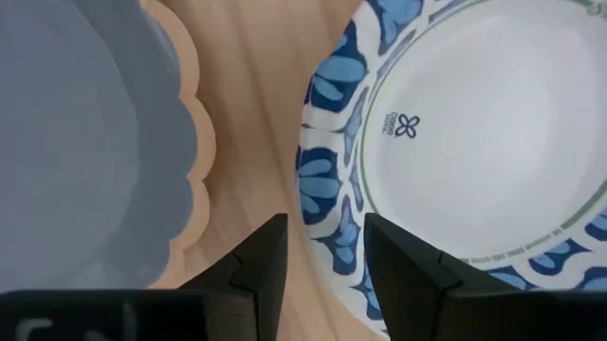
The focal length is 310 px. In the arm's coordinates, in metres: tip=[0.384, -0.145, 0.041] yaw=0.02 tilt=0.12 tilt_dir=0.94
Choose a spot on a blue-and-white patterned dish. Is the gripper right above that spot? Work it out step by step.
Blue-and-white patterned dish: pixel (473, 142)
Going straight down, the gripper lands at: (328, 223)
Offset right in the image ~ 0.078 m
Offset up in the image ~ 0.023 m
Image right, in the arm's axes = (cos(yaw), sin(yaw)) = (cos(0.02), sin(0.02)) = (1.000, 0.020)
Image up, in the arm's axes = (-sin(yaw), cos(yaw)) = (-0.020, 1.000)
Move = offset right * image right + offset up * image up = 0.078 * (1.000, 0.020) + 0.023 * (-0.020, 1.000) = (0.078, 0.025) m
Target = tip + move = (0.384, -0.145) + (0.078, 0.025) = (0.462, -0.120) m
Distance to move = sqrt(0.078**2 + 0.025**2) = 0.082 m
Lined up (within 0.02 m)? 0.082 >= 0.02, so no
